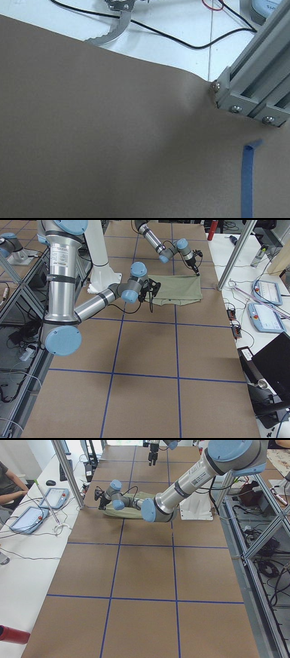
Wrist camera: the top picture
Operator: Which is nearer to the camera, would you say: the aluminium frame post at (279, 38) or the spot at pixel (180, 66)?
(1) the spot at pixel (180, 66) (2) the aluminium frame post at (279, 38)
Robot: (2)
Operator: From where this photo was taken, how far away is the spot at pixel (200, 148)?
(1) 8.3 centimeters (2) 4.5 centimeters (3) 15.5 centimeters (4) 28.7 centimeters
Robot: (4)
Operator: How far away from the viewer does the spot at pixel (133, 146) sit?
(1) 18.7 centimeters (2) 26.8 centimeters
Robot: (2)
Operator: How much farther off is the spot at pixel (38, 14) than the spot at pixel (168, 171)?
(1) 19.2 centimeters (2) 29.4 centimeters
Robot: (1)
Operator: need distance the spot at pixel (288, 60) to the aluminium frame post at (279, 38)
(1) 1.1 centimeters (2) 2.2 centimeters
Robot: (2)
